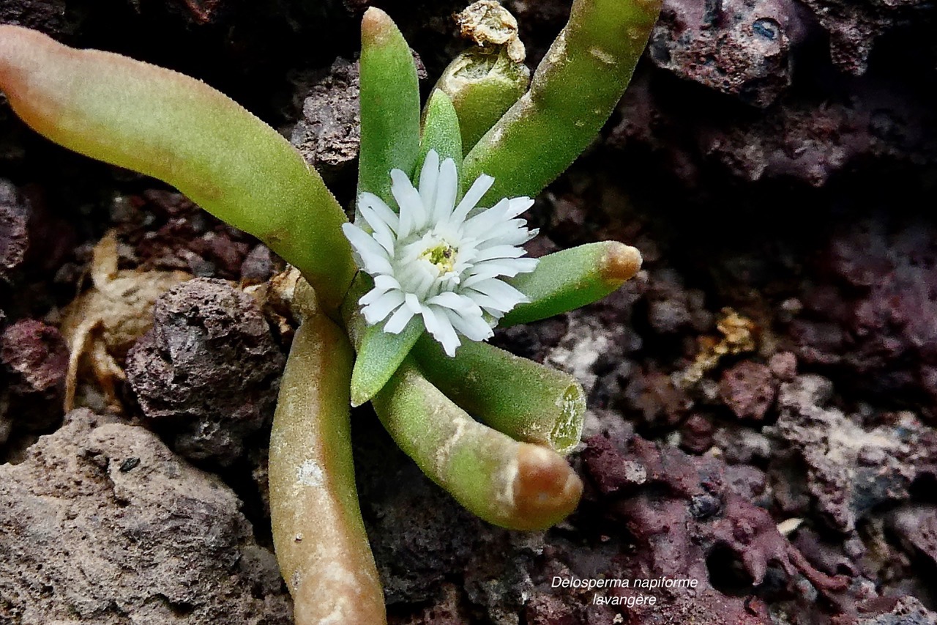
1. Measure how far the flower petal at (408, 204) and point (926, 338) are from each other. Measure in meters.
0.054 meters
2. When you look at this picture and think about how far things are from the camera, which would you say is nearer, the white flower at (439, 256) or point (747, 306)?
the white flower at (439, 256)
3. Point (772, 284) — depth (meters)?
0.106 meters
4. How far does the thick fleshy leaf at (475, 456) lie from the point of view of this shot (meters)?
0.068 meters
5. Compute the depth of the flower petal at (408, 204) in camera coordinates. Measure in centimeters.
7.8 centimeters
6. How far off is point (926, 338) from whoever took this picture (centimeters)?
9.9 centimeters
